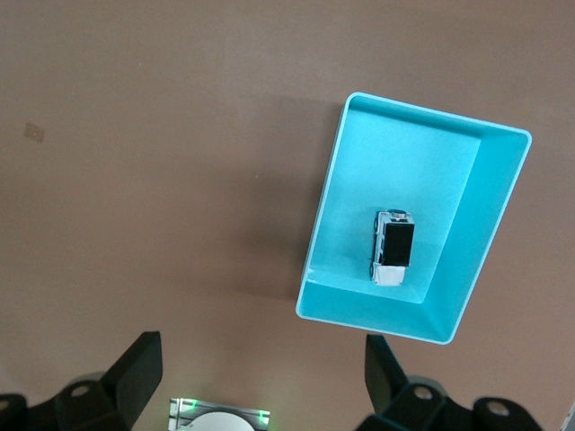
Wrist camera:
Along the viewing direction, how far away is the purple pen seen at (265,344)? No purple pen in view
